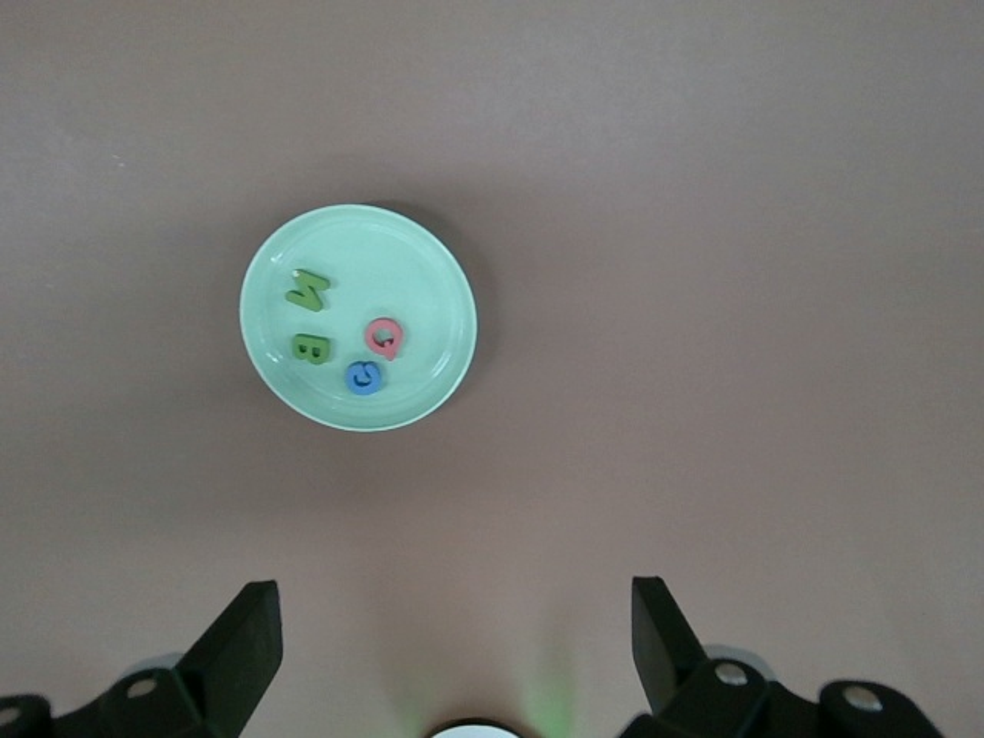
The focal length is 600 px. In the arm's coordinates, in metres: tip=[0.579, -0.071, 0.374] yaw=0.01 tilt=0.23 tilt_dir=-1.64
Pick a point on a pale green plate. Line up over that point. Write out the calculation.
Pale green plate: at (388, 268)
Where the gripper would land: (485, 291)
Gap right in the picture: about -0.082 m
Gap up in the picture: about 0.022 m
Picture right, in the arm's axes = (cos(yaw), sin(yaw)) = (cos(0.01), sin(0.01)) = (1.000, 0.010)
Picture up, in the arm's axes = (-sin(yaw), cos(yaw)) = (-0.010, 1.000)
Move = gap right * picture right + gap up * picture up = -0.082 * (1.000, 0.010) + 0.022 * (-0.010, 1.000) = (-0.082, 0.021) m
Goal = tip + move = (0.579, -0.071) + (-0.082, 0.021) = (0.497, -0.050) m
Distance to move = sqrt((-0.082)^2 + 0.021^2) = 0.085 m
Lined up before the move (within 0.02 m)? 0.085 >= 0.02, so no
